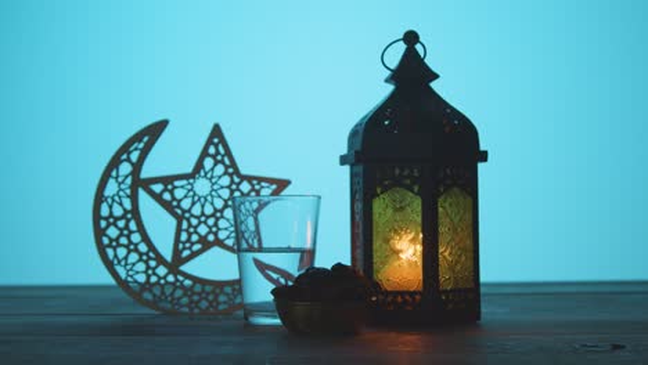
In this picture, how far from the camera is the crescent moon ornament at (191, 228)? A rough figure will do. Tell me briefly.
Maybe 123 cm.
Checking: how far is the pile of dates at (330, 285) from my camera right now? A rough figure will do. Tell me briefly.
Roughly 104 cm.
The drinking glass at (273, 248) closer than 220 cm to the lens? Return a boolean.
True
